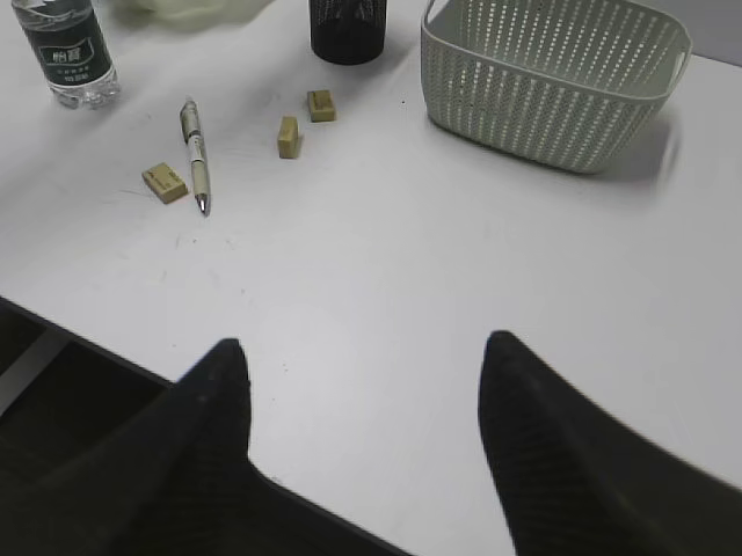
If the gripper is at the image centre, which way, right or left, must it move in the image to reach the basket seen at column 550, row 81?

Right

Always grabbing the rightmost remaining item in view, which of the small olive-tan eraser seen at column 290, row 124 or the yellow eraser seen at column 160, row 178 gets picked second?

The yellow eraser

If the yellow eraser seen at column 160, row 178 and the small olive-tan eraser seen at column 290, row 124 swapped places, on which side of the small olive-tan eraser seen at column 290, row 124 would the yellow eraser seen at column 160, row 178 then be in the image, left or right?

Right

